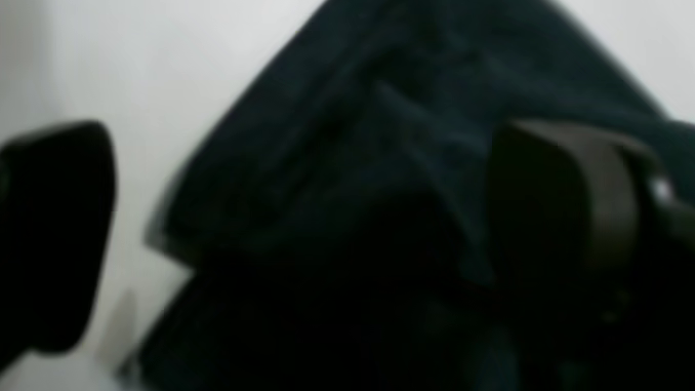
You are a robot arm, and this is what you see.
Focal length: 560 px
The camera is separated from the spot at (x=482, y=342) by 17 cm.
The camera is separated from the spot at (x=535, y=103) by 19 cm.
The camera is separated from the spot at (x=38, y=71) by 15 cm.
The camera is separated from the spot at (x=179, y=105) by 16 cm.
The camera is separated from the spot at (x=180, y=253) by 16 cm.
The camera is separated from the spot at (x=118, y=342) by 15 cm.
